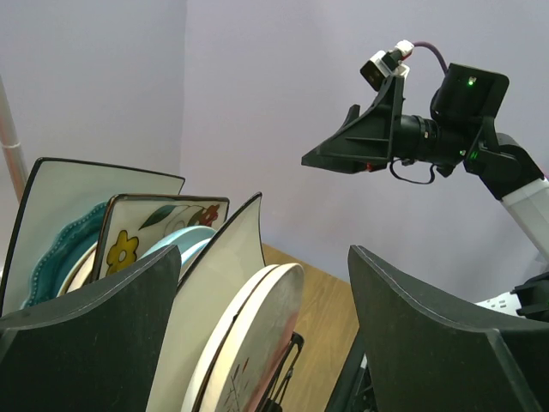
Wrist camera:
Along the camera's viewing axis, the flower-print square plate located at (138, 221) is twelve inches out.
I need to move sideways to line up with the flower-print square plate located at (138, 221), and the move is five inches to the left.
